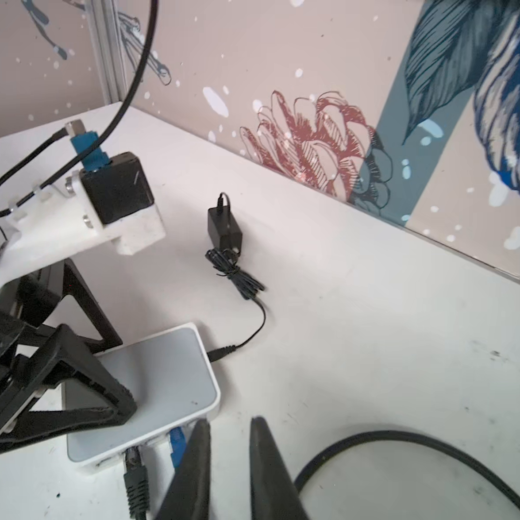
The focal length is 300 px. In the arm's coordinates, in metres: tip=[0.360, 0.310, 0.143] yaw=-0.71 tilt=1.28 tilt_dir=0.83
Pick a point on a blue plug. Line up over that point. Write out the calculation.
Blue plug: pixel (176, 441)
Going straight down, the gripper lands at: (209, 511)
Gap right in the image ≈ -0.024 m
Gap up in the image ≈ 0.032 m
Image right, in the arm's axes = (cos(yaw), sin(yaw)) = (cos(-0.71), sin(-0.71)) = (0.758, -0.652)
Image up, in the arm's axes = (-sin(yaw), cos(yaw)) = (0.652, 0.758)
Move = gap right × image right + gap up × image up = -0.024 × (0.758, -0.652) + 0.032 × (0.652, 0.758) = (0.003, 0.040) m
New position = tip + move = (0.360, 0.310) + (0.003, 0.040) = (0.363, 0.350) m
Distance to move = √(0.003² + 0.040²) = 0.040 m
Already lined up (within 0.02 m)? 0.040 ≥ 0.02, so no
